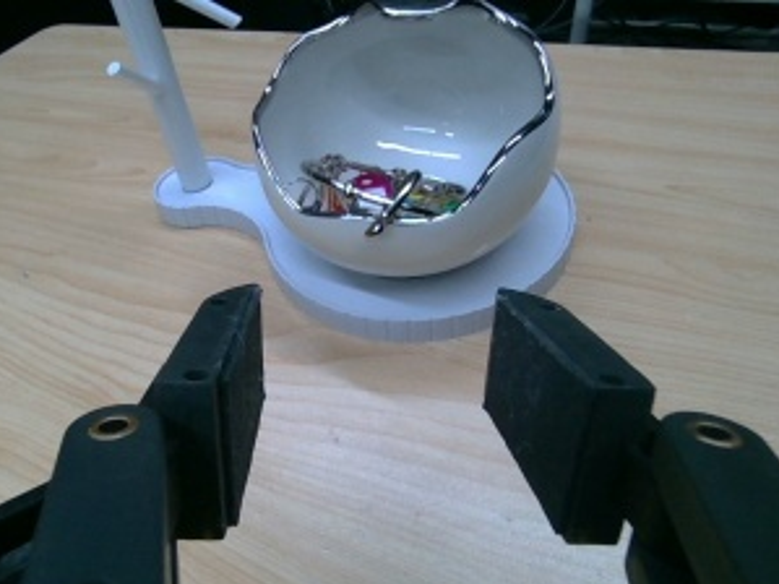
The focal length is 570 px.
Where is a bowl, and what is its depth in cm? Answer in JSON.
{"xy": [410, 121], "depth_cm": 30.0}
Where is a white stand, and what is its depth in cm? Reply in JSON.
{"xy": [433, 306], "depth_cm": 26.3}
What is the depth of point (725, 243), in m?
0.279
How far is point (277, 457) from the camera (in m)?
0.239
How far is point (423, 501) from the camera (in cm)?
21.6
